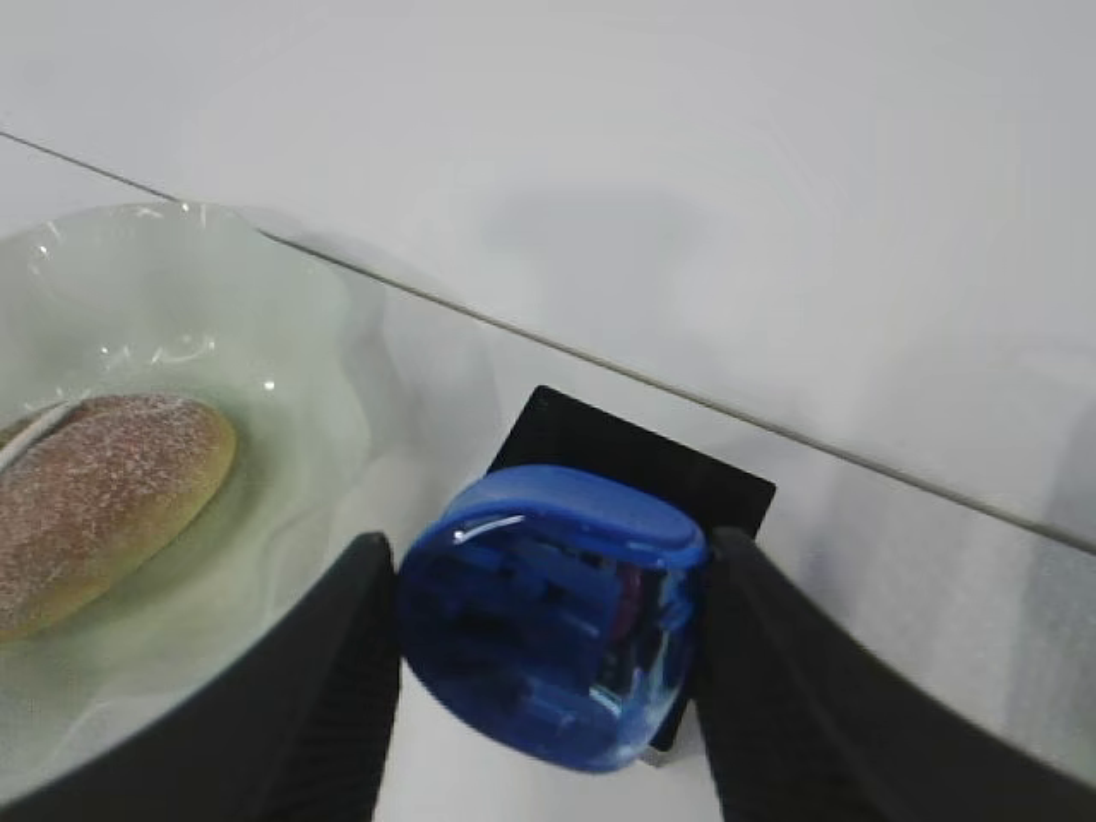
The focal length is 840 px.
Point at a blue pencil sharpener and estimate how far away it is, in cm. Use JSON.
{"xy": [545, 603], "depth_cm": 11.1}
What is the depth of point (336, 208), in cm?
41.7
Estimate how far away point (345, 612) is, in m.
0.093
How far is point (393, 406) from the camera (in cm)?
36.4
